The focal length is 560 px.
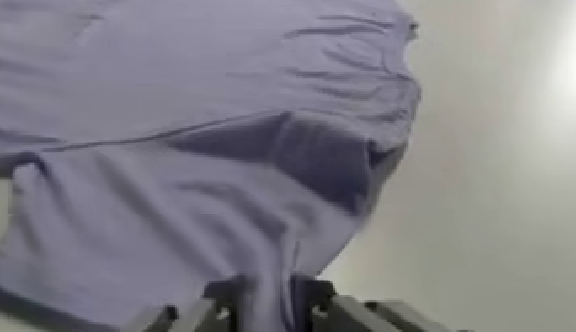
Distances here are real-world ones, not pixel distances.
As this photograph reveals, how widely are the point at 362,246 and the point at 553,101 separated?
8.06 inches

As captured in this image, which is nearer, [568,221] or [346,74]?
[568,221]

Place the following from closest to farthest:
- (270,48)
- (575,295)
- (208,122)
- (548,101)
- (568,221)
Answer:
(575,295) → (568,221) → (208,122) → (548,101) → (270,48)

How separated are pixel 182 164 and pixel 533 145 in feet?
0.689

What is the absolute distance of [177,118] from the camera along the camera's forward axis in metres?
0.344

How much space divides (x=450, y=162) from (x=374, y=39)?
173 mm

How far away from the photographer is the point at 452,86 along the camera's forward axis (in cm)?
40.3

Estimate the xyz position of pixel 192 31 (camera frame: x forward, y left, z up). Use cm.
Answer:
(46.4, 7.8, 10.9)

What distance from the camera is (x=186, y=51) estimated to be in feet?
1.420

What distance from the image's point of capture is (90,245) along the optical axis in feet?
0.874

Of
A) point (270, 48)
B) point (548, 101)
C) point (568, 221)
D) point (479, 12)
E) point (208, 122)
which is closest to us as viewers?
point (568, 221)

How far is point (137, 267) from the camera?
267mm

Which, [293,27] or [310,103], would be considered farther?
[293,27]

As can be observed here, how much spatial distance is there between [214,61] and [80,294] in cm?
21.9

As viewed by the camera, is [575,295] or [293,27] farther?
[293,27]

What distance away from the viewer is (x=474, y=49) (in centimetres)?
45.6

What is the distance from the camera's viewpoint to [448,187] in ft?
0.997

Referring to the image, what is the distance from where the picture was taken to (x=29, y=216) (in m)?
0.262

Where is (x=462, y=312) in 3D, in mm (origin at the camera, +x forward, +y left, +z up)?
(231, -73, -62)

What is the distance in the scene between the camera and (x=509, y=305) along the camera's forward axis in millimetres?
236

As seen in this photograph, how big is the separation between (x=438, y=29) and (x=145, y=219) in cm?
32.3

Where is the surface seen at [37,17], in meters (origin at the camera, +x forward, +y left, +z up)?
(0.483, 0.213, 0.126)

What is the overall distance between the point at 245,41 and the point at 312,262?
23.5 centimetres
